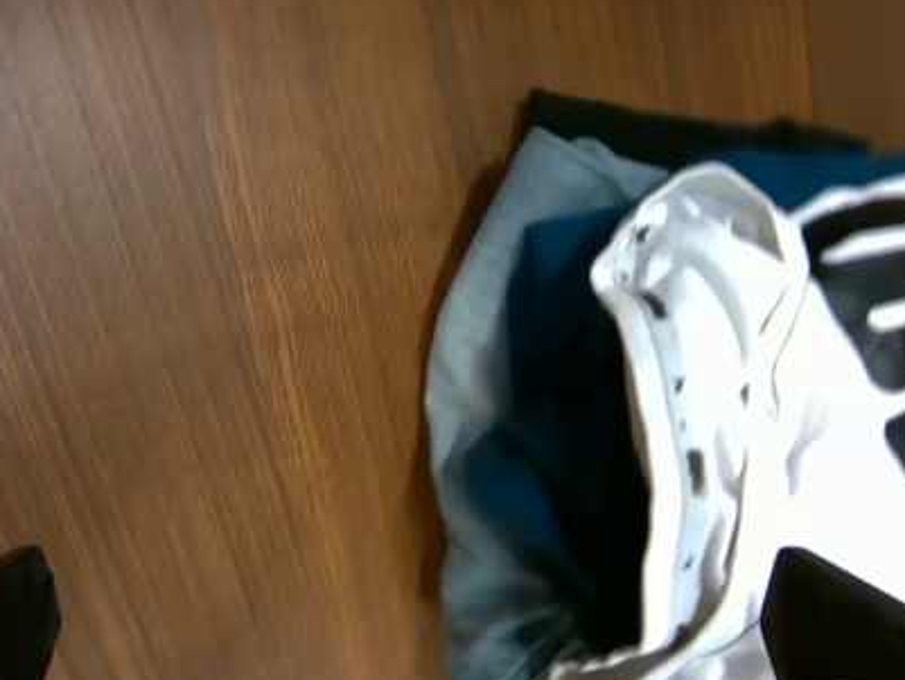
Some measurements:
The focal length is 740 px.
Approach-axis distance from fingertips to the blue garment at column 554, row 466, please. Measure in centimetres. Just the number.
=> 15
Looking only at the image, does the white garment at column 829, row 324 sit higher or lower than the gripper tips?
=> higher
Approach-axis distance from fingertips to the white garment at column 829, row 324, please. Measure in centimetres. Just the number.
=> 14
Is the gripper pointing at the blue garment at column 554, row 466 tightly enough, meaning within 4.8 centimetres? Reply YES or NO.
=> NO
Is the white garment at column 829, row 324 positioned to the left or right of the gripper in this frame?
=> right
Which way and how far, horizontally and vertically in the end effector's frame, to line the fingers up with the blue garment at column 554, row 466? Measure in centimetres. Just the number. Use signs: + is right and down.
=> 5, 10
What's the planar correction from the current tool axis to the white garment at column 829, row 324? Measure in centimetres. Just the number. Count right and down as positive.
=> 13, 3
